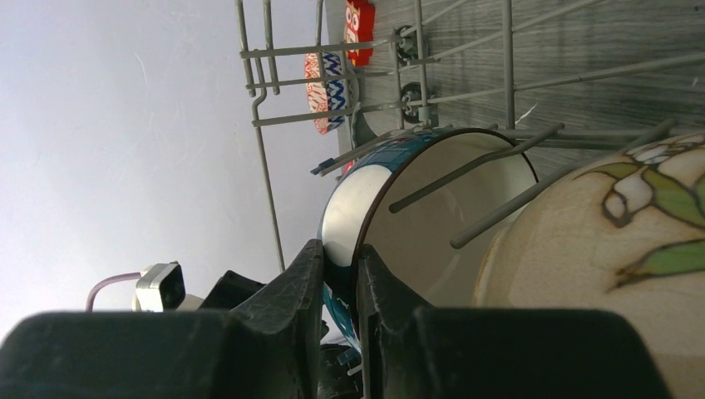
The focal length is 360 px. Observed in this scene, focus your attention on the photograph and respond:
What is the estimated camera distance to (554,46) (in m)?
0.195

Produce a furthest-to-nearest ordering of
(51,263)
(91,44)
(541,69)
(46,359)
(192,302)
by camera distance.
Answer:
(51,263), (91,44), (192,302), (541,69), (46,359)

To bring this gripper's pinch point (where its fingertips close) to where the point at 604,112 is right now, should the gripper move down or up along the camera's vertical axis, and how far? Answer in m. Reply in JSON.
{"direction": "up", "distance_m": 0.064}

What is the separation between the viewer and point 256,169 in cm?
70.0

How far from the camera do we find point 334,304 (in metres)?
0.131

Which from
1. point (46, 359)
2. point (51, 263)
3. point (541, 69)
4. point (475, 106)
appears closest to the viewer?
point (46, 359)

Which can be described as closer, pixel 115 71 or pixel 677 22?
pixel 677 22

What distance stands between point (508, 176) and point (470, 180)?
0.69 inches

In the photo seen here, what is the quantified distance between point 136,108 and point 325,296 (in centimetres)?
60.3

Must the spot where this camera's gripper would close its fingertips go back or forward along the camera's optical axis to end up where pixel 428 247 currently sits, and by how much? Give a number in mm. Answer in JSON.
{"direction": "forward", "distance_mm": 30}

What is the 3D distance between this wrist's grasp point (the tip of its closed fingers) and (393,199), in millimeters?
32

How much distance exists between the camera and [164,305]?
0.334 meters

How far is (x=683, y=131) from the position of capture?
0.146 m

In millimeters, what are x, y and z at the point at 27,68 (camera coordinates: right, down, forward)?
(-473, -200, 526)

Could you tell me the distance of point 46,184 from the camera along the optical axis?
58.8 centimetres

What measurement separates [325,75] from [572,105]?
304mm

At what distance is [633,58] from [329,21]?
47.2 centimetres

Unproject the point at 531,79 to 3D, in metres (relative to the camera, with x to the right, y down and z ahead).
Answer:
(0.111, -0.075, 0.216)

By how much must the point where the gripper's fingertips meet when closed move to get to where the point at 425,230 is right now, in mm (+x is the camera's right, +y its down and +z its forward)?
(41, -5, 28)

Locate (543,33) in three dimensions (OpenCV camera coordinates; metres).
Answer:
(0.110, -0.096, 0.200)

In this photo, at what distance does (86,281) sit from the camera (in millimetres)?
668

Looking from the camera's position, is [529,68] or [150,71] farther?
[150,71]

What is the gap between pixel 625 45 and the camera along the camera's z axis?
0.161m

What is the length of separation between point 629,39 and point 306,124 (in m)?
0.586

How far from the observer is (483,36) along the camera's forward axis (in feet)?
0.806

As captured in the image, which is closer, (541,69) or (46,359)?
(46,359)

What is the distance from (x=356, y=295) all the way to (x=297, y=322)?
0.059 meters
